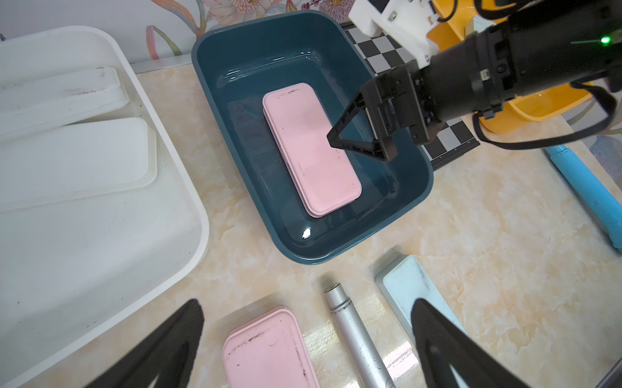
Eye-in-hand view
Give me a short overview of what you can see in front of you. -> A dark teal tub holding a pink case sits on a marbled, light-coloured surface, with a large white bin holding white cases to the left. Another pink case, a silver cylinder and a pale blue case lie nearer to you. A black robotic gripper reaches in from the upper right, with some yellow-orange containers behind it.
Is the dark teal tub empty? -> No, there is a pink case inside it.
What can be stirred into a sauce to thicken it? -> Cornstarch mixed with water
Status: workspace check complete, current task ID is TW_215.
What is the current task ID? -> The current task ID is TW_215.
Quick one: the spot at pixel (196, 164) or the spot at pixel (367, 85), which is farther out from the camera? -> The spot at pixel (196, 164)
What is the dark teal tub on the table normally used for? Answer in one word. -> Storage
